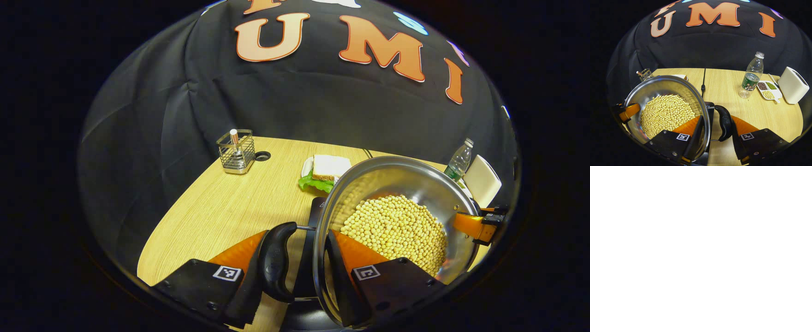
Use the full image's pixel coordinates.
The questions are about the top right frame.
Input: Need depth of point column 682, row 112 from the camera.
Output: 18.3 cm.
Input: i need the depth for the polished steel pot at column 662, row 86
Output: 22.3 cm.
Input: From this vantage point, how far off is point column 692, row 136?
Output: 7.2 cm.
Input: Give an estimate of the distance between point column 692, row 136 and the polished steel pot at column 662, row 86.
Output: 19.9 cm.
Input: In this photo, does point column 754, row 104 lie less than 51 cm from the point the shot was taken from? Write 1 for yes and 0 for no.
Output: 1
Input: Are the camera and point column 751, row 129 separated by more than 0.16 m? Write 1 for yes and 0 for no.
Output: 0
